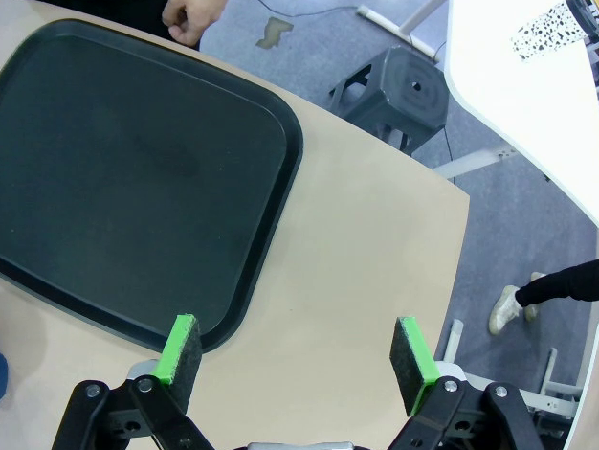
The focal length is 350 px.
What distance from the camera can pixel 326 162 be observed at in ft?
1.185

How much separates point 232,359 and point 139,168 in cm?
19.8

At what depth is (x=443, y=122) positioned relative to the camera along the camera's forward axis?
1.018 metres

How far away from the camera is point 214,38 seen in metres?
1.172

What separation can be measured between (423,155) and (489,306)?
0.793 m

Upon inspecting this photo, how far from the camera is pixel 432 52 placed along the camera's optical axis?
1477mm

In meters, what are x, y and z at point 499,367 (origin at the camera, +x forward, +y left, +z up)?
(1.453, -1.019, -0.718)

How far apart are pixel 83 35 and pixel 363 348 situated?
1.502 ft

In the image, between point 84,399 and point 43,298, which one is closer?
point 84,399

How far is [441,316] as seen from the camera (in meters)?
0.387

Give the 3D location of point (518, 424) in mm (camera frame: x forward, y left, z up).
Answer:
(74, -64, -58)

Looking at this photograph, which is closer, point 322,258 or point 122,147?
point 122,147

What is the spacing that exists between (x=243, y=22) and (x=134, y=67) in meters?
1.122

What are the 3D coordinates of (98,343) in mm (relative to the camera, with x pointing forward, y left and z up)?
(267, 185, -107)

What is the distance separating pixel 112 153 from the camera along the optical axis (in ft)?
0.948

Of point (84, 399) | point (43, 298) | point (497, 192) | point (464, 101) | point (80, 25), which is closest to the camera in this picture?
point (84, 399)

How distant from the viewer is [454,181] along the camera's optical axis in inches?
58.39

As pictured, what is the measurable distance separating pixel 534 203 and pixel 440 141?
2.665 ft

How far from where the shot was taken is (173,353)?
11.1 centimetres

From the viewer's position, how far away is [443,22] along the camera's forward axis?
1.556m

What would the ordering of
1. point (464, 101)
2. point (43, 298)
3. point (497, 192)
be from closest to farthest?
1. point (43, 298)
2. point (464, 101)
3. point (497, 192)

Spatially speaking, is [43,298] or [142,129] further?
[142,129]

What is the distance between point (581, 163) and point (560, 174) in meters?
0.129
